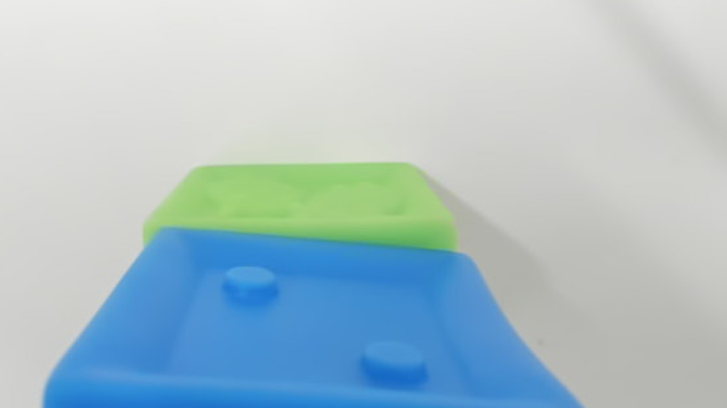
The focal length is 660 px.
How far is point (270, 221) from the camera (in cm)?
11.2
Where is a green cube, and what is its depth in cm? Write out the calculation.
Location: (366, 202)
Endpoints: (166, 200), (443, 206)
Apparent size = √((443 − 166)² + (206 − 200)²) = 277 px
Actual size ≈ 5.0 cm
Depth = focal length × actual size / apparent size = 660 × 5.0 / 277 = 11.9 cm
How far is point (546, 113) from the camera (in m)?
0.15
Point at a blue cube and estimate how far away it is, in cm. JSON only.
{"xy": [268, 392], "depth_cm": 7.0}
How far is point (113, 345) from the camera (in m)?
0.07
